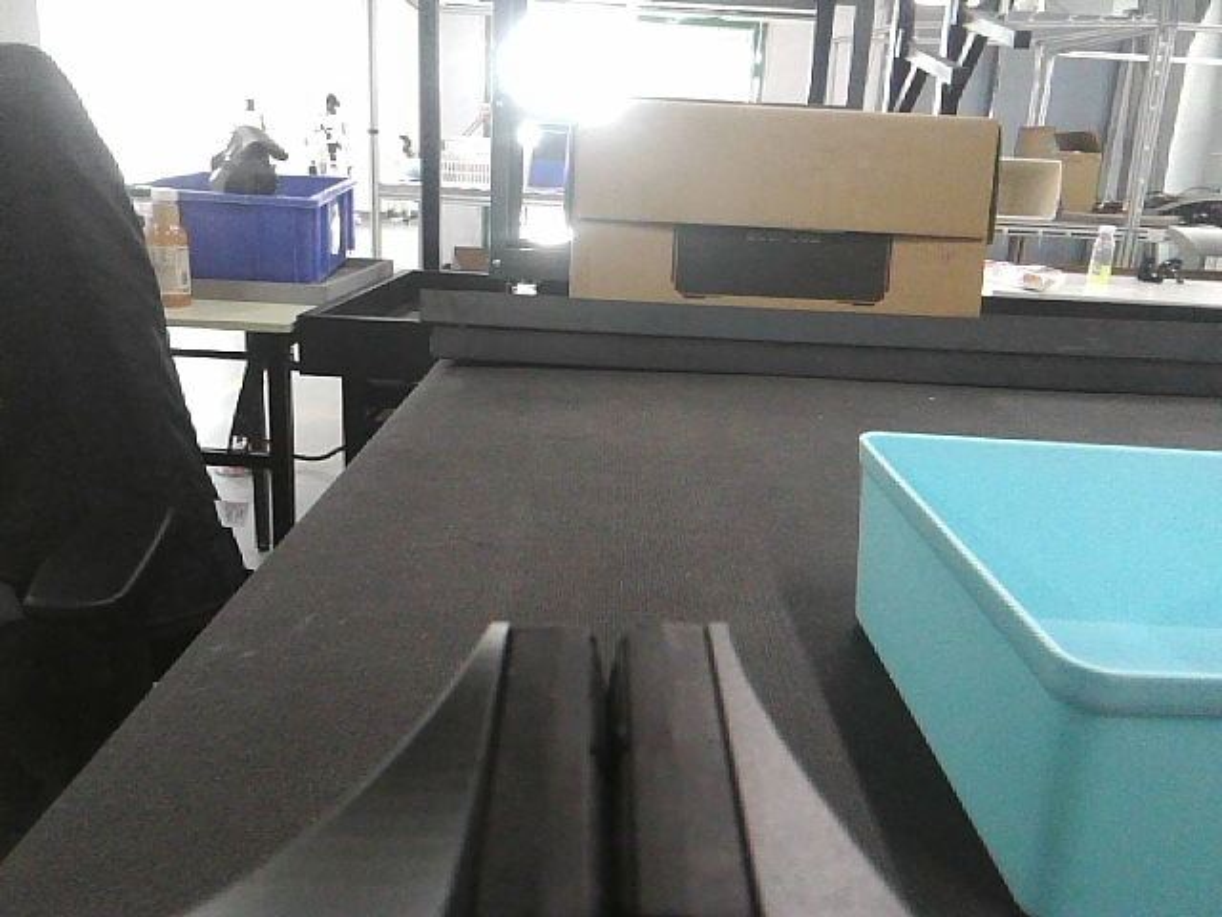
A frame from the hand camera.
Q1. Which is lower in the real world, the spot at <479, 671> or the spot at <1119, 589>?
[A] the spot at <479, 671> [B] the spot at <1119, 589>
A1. B

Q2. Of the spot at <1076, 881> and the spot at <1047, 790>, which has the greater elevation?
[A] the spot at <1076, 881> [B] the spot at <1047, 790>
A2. B

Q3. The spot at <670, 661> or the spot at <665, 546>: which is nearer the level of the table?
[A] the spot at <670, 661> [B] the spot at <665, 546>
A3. B

